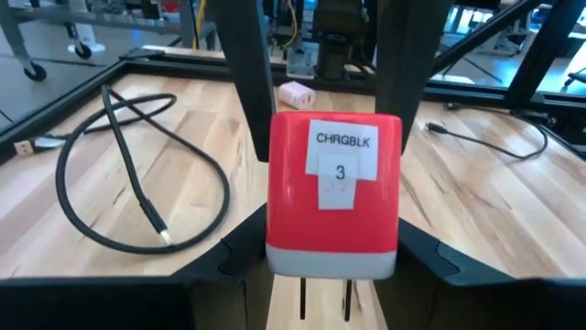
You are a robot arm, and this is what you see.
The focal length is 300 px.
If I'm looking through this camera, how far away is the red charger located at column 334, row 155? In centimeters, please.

6.5 centimeters.

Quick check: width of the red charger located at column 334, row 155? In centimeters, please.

3.0 centimeters.

